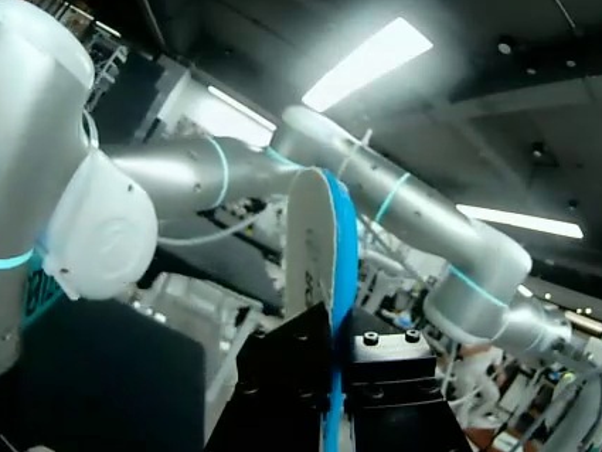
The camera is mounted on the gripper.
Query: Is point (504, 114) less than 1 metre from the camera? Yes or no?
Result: No
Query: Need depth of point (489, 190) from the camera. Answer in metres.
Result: 3.714 metres, roughly.
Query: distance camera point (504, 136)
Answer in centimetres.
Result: Roughly 259.4 centimetres.
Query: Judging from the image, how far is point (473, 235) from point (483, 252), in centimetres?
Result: Roughly 3.3 centimetres.
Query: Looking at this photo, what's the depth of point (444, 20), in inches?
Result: I'd say 70.5 inches.
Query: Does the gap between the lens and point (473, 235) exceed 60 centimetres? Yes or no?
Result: No
